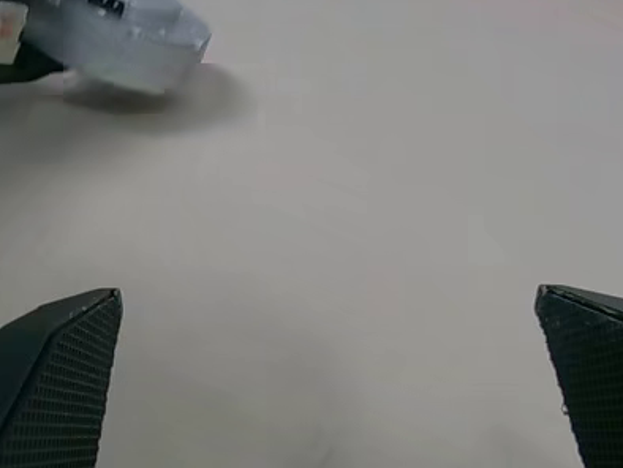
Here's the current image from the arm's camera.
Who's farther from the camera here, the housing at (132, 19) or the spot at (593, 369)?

The farther one is the housing at (132, 19).

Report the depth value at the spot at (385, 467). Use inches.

The spot at (385, 467) sits about 6.6 inches away.

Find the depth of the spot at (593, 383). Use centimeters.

Roughly 9.0 centimeters from the viewpoint.

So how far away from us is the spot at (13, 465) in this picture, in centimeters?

Close to 6.1 centimeters.

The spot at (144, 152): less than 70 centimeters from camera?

Yes.

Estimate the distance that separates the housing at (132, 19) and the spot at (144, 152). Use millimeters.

The distance is about 59 millimeters.

